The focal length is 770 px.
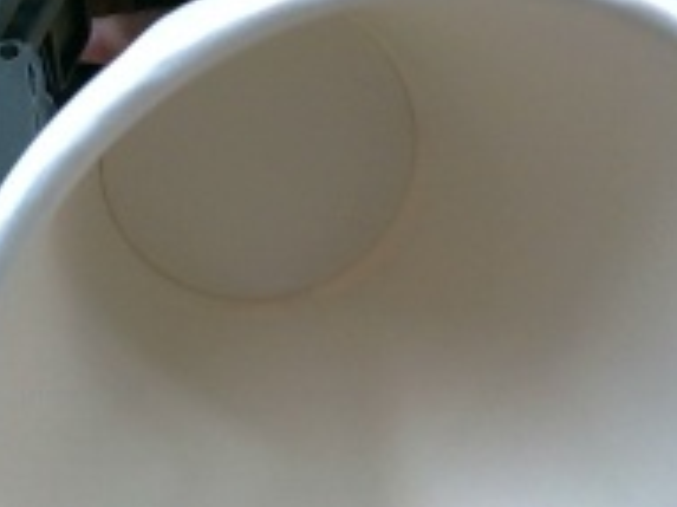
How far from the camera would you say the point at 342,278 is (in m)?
0.14

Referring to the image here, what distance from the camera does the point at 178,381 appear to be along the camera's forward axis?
0.395 feet

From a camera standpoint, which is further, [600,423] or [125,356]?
[125,356]

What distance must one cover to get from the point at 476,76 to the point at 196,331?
69 millimetres

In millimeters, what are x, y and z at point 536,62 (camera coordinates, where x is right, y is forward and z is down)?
(17, 69, -17)

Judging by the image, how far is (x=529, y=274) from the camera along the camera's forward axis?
0.307ft

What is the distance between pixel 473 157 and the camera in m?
0.10

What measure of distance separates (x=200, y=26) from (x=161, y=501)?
55 millimetres

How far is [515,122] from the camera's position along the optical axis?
84 millimetres

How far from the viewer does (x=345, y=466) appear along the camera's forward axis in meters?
0.10

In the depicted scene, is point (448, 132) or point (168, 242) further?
point (168, 242)

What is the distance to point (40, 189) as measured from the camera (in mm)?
59

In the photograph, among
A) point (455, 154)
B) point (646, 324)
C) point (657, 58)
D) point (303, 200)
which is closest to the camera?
point (657, 58)

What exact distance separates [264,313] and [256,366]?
1.3cm

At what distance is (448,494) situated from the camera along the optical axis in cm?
9.3

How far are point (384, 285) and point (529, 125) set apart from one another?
2.33 inches

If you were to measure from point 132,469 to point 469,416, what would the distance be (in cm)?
4.2

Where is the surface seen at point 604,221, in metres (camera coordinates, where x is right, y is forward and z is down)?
(0.027, 0.080, -0.003)

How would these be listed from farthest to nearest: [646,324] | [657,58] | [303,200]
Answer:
1. [303,200]
2. [646,324]
3. [657,58]

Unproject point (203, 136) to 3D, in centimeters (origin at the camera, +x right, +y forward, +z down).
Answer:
(-1.9, 11.0, -1.6)

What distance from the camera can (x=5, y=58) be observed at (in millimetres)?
97

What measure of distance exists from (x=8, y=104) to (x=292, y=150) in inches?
1.58
